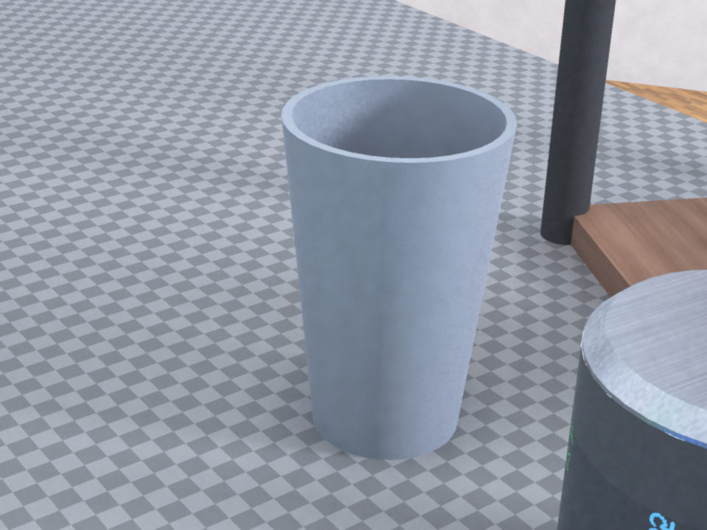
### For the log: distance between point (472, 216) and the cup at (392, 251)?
Around 1.0 in.

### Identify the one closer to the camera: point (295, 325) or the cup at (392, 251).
The cup at (392, 251).

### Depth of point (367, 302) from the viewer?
Around 14.8 in.

